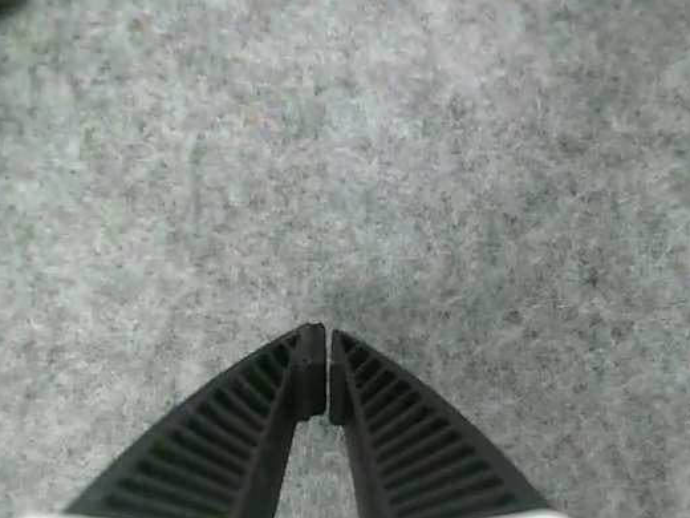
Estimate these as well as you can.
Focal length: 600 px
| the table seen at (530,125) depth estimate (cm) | 14.1 |
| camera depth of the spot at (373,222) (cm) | 14.1 |
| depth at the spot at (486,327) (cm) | 13.8 |
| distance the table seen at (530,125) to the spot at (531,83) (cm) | 1.1 |
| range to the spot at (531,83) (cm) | 14.2 |
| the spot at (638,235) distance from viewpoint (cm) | 13.8 |
